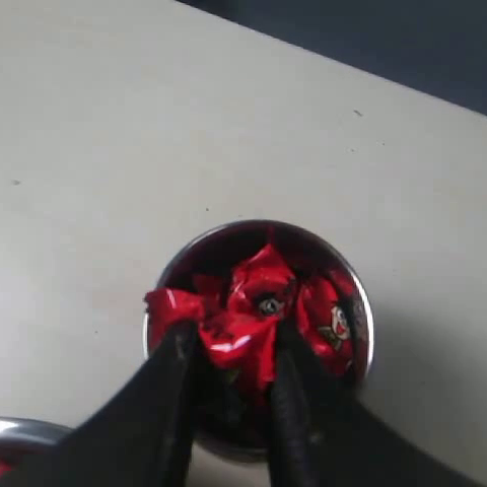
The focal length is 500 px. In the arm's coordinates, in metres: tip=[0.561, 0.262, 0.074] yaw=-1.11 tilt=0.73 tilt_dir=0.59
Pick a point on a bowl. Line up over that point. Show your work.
Bowl: pixel (221, 248)
Spot straight below the gripper: (234, 353)
Gap right in the picture ~ -0.006 m
Gap up in the picture ~ 0.033 m
Picture right, in the arm's axes = (cos(yaw), sin(yaw)) = (cos(-1.11), sin(-1.11)) = (0.445, -0.896)
Picture up, in the arm's axes = (-sin(yaw), cos(yaw)) = (0.896, 0.445)
Move = gap right * picture right + gap up * picture up = -0.006 * (0.445, -0.896) + 0.033 * (0.896, 0.445) = (0.027, 0.020) m
Target = tip + move = (0.561, 0.262) + (0.027, 0.020) = (0.588, 0.282) m
Distance to move = sqrt(0.027**2 + 0.020**2) = 0.034 m
Lined up to begin with (within 0.02 m)? 0.034 >= 0.02, so no
